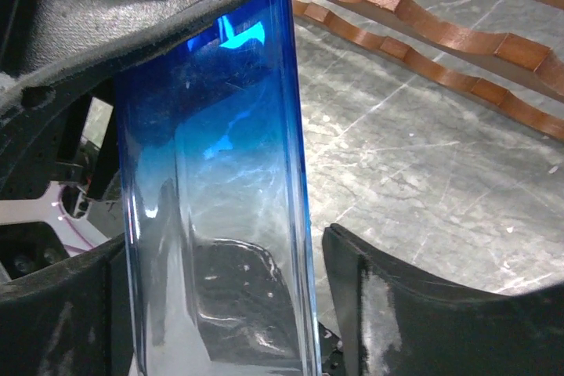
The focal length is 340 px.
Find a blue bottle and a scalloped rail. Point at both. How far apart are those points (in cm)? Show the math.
Blue bottle: at (207, 110), depth ≈ 11.0 cm
Scalloped rail: at (483, 92), depth ≈ 30.7 cm
Offset in the image plane ≈ 23.3 cm
Depth offset = 30.7 − 11.0 = 19.7 cm
Total distance = √(offset in the image plane² + depth offset²) = √(23.3² + 19.7²) = 30.5 cm
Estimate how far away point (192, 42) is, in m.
0.11
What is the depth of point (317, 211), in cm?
42.4
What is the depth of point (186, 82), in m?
0.11
